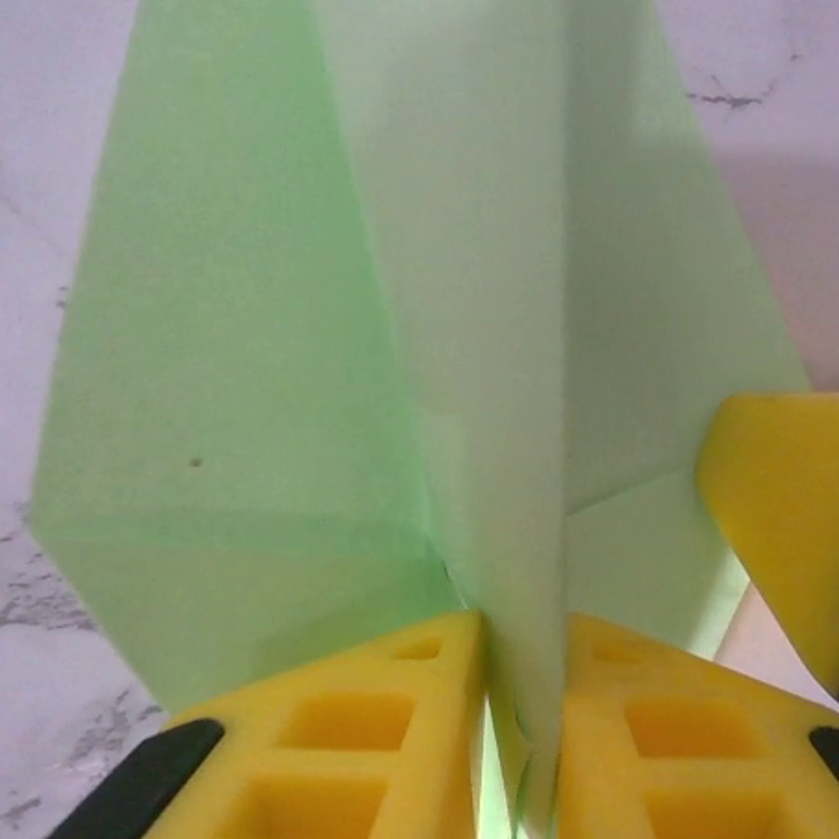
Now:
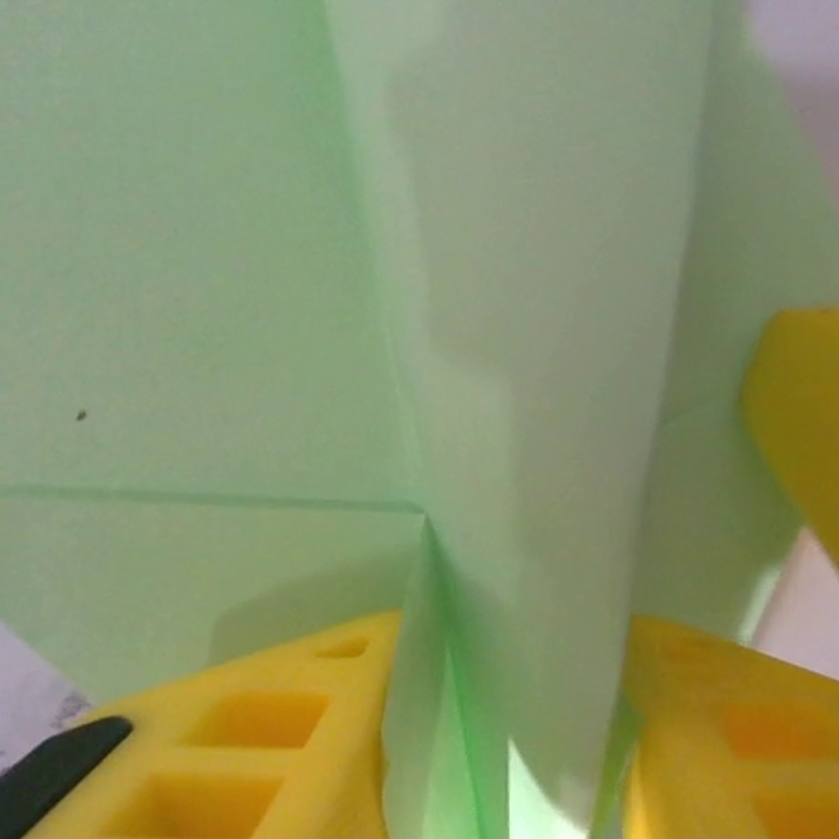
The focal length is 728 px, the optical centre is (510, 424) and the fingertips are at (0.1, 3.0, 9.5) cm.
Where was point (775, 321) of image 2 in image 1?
[727, 402]
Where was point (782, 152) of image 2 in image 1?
[734, 257]
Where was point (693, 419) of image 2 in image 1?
[657, 486]
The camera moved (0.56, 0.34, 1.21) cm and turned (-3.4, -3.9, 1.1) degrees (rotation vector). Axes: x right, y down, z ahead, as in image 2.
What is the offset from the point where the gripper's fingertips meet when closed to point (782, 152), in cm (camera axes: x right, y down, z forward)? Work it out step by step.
In image 1: (734, 257)
Lens distortion: small
Corrected for the turn = (734, 257) rotated by (3.4, 3.9, -1.1) degrees = (790, 201)
Disparity in y = 201 - 152 = 49 px
Pixels from centre = 201 - 424 = -223 px
Depth = (focal length * move down - pixels from centre * move ahead) / disparity = (728 * 0.34 - (-223) * 1.21) / 49 = (247.52 - (-269.83)) / 49 = 517.35 / 49 = 10.6 cm
Right of the camera = (x - centre x) * depth / focal length = (782 - 510) * 10.6 / 728 = 4.0 cm
Down from the camera = (y - centre y) * depth / focal length = (152 - 424) * 10.6 / 728 = -4.0 cm
Offset = (right, down, depth) - fingertips = (4.0, -4.0, 10.6) - (0.1, 3.0, 9.5) = (3.9, -7.0, 1.1) cm
Between the fingers? no
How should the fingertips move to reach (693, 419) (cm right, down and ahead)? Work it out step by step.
In image 1: (657, 486)
Lens distortion: small
Corrected for the turn = (657, 486) rotated by (3.4, 3.9, -1.1) degrees = (710, 440)
Disparity in y = 440 - 419 = 21 px
Pixels from centre = 440 - 424 = 16 px
Depth = (focal length * move down - pixels from centre * move ahead) / disparity = (728 * 0.34 - 16 * 1.21) / 21 = (247.52 - 19.36) / 21 = 228.16 / 21 = 10.9 cm
Right of the camera = (x - centre x) * depth / focal length = (693 - 510) * 10.9 / 728 = 2.7 cm
Down from the camera = (y - centre y) * depth / focal length = (419 - 424) * 10.9 / 728 = -0.1 cm
Offset = (right, down, depth) - fingertips = (2.7, -0.1, 10.9) - (0.1, 3.0, 9.5) = (2.6, -3.1, 1.4) cm
Between the fingers? no
